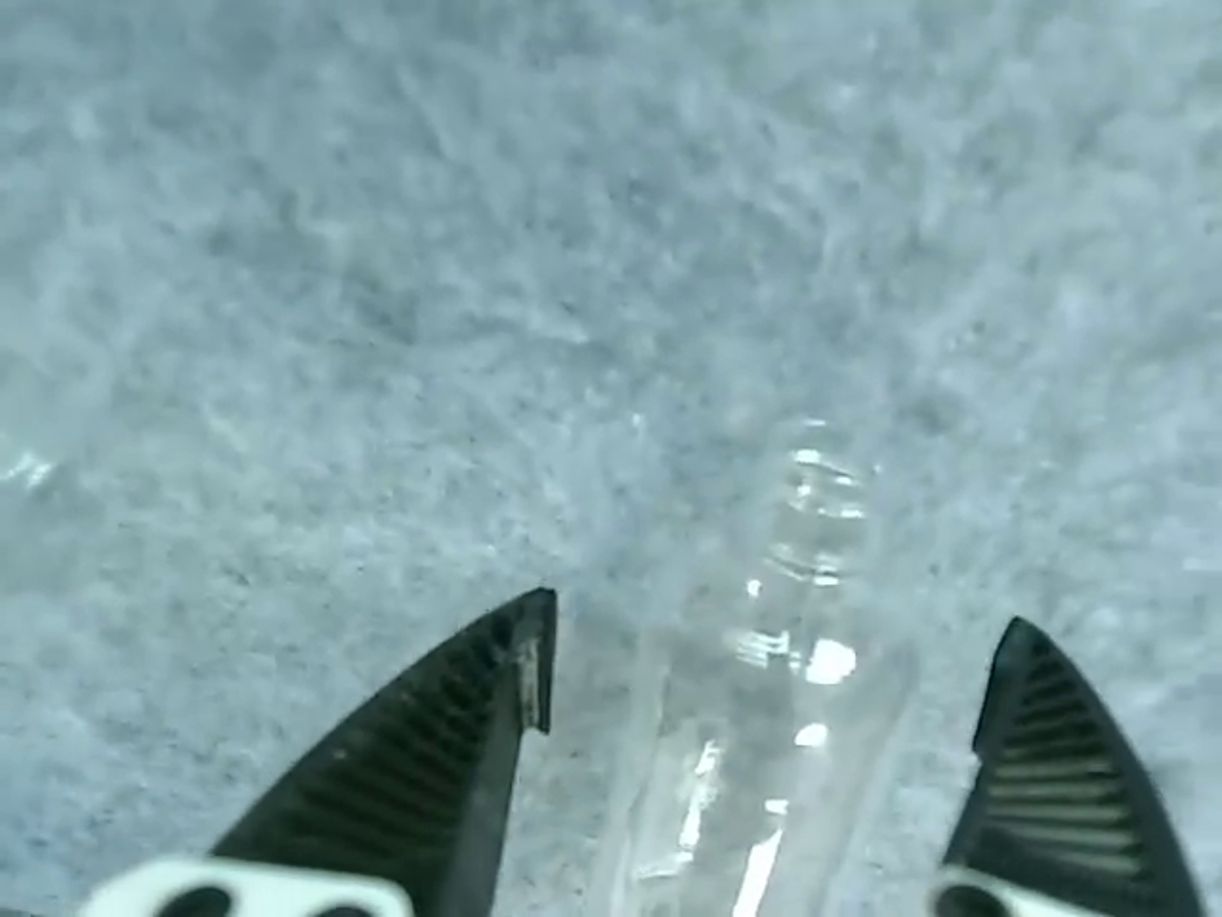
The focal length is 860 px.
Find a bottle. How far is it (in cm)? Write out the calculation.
Location: (770, 692)
Edge pixels: (639, 655), (901, 706)
Size in the image = √((901 − 639)² + (706 − 655)²) = 267 px
Physical size ≈ 4.7 cm
Distance from the camera = focal length × physical size / size in the image = 860 × 4.7 / 267 = 15.1 cm
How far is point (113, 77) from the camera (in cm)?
11.4
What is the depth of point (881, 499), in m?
0.13
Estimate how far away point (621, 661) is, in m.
0.15
